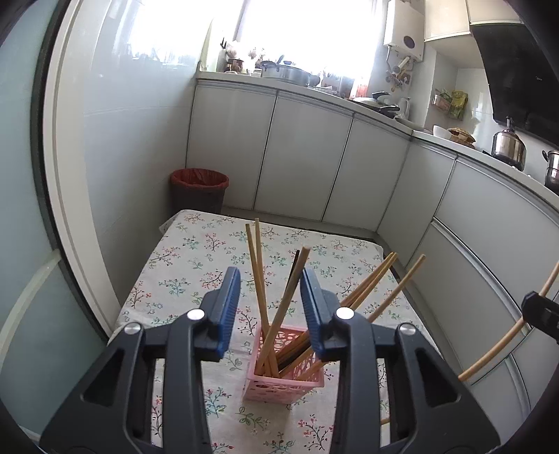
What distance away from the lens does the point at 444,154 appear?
72.8cm

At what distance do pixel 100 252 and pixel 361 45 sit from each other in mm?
1978

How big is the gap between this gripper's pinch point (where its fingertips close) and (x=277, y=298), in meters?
0.272

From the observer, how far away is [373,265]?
52.8cm

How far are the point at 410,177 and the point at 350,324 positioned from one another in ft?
4.001

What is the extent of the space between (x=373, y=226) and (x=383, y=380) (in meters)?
1.153

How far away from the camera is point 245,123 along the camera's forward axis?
3.098 feet

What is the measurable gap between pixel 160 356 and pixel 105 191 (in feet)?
1.668

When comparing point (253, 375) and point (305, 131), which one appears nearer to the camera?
point (253, 375)

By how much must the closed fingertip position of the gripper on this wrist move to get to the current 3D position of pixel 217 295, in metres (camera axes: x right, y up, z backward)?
(-0.024, 0.000, 0.038)

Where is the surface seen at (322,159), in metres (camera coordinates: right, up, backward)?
(0.269, 0.308, -1.045)

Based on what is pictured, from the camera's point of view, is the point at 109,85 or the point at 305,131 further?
the point at 305,131

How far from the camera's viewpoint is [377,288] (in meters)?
0.447

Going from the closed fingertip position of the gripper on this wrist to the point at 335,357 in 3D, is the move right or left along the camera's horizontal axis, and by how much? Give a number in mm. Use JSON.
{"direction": "right", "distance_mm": 26}

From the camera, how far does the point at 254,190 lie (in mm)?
1115

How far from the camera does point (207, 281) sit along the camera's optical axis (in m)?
0.376

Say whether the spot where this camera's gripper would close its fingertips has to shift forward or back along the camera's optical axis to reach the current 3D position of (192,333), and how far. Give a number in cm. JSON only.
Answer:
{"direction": "back", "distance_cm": 6.2}

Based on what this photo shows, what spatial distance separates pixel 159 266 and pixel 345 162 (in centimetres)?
99.9

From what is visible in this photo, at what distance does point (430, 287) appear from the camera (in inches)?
29.07

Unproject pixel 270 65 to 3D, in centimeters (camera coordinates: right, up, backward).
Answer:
(0.6, 73.8, -83.2)

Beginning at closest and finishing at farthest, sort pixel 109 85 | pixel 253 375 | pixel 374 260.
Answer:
pixel 253 375 < pixel 109 85 < pixel 374 260

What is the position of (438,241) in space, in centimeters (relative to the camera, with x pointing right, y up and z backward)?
(76.0, -9.5, -74.5)

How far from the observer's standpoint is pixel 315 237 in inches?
23.35

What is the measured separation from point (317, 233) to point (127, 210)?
1.871 ft

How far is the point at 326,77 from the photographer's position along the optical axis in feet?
4.207

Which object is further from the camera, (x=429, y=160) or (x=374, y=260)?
(x=429, y=160)

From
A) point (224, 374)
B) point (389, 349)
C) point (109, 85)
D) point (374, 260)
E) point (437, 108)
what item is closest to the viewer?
point (389, 349)
